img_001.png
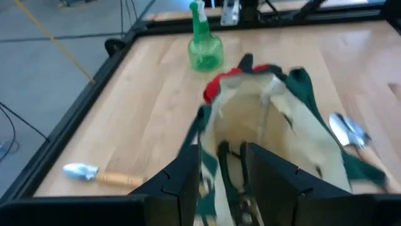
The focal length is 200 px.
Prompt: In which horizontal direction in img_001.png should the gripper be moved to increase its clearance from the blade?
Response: left

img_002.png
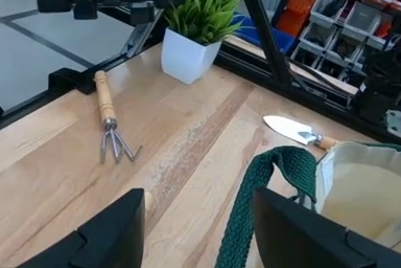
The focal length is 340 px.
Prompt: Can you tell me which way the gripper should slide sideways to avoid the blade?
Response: left

